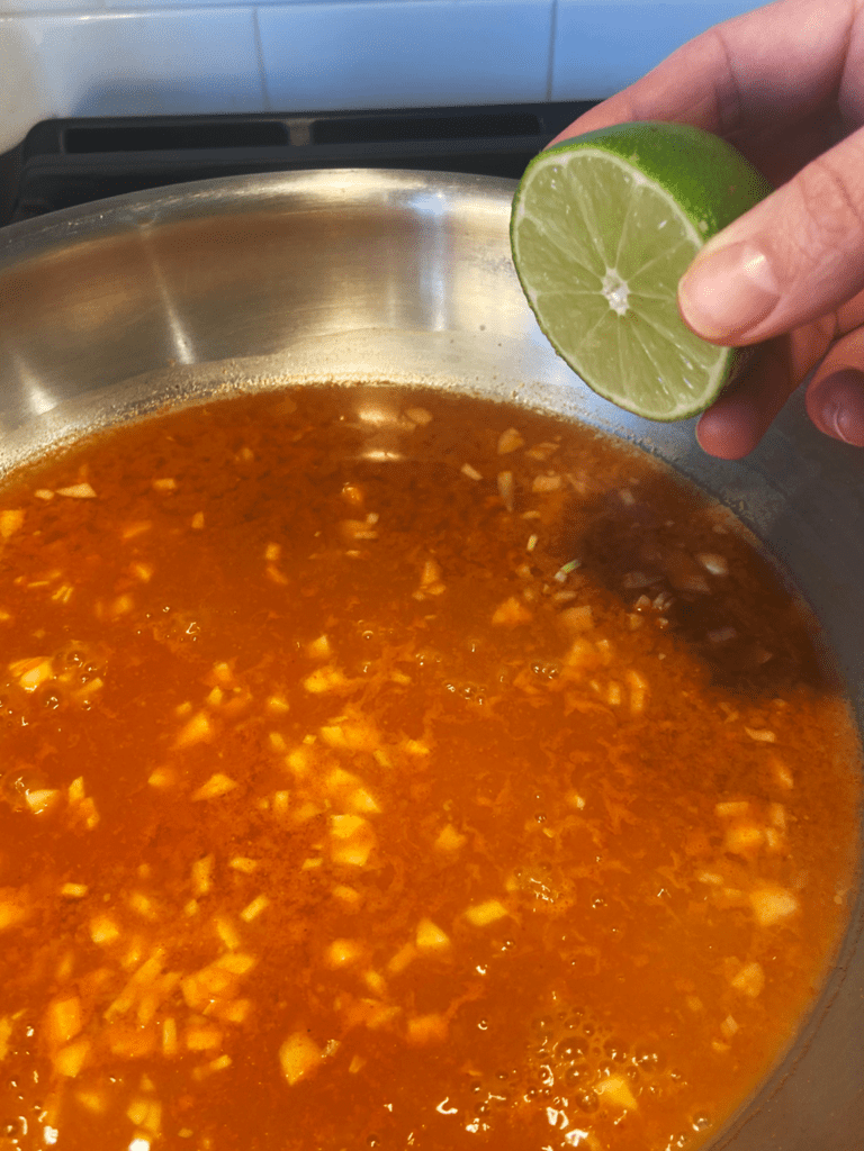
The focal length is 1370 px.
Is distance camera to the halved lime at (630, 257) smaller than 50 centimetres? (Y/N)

Y

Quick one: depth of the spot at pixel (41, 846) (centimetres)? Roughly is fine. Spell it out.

twenty-three centimetres

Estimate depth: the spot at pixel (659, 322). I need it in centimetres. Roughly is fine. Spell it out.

twenty-two centimetres

